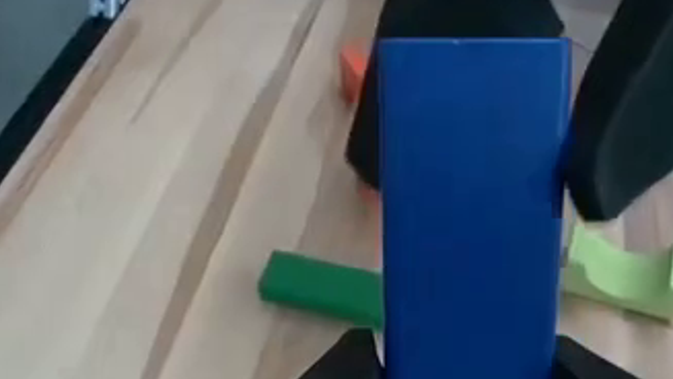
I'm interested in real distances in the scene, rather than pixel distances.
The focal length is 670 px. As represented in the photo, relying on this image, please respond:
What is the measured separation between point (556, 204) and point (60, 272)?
336 millimetres

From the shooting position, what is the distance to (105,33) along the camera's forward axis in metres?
0.503

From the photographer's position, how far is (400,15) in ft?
0.418

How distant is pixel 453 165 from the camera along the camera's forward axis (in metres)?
0.087

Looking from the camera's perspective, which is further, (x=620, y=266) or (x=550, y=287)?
(x=620, y=266)

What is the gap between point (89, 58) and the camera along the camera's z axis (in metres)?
0.485

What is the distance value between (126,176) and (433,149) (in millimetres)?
352

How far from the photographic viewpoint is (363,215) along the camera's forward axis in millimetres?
380

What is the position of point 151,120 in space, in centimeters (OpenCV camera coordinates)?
(-11.7, -4.3, 44.2)

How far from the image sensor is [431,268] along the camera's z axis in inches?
3.55

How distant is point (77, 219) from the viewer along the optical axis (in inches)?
15.46

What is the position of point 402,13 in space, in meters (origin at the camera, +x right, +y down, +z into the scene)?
(0.013, -0.033, 0.127)

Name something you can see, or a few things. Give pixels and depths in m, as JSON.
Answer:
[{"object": "blue bar", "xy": [470, 244], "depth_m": 0.089}]

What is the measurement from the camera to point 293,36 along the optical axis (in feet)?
1.600

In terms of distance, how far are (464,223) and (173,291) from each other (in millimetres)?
291

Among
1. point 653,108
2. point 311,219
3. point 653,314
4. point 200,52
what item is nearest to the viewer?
point 653,108

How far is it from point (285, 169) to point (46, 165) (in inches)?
5.72

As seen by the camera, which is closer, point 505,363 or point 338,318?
point 505,363
